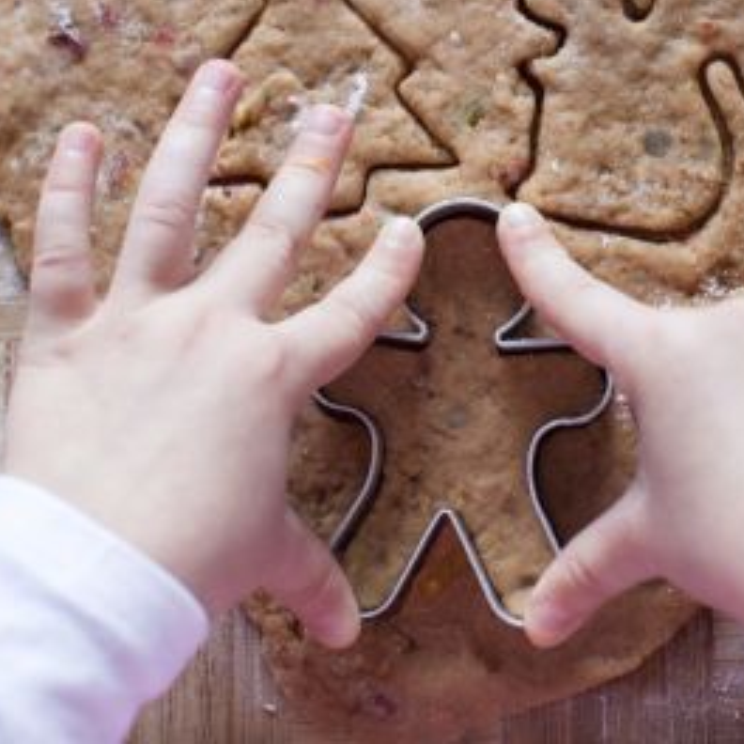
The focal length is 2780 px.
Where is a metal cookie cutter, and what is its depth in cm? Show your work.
Pixel: (452, 514)
Endpoints: (384, 615), (491, 204)
Span in the image = sqrt((491 - 384)**2 + (615 - 204)**2) = 425 px
Real span ~ 8.9 cm
Depth = focal length * real span / span in the image = 2780 * 8.9 / 425 = 58.2 cm
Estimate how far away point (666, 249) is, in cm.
59.0
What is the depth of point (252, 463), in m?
0.54
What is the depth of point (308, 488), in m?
0.59
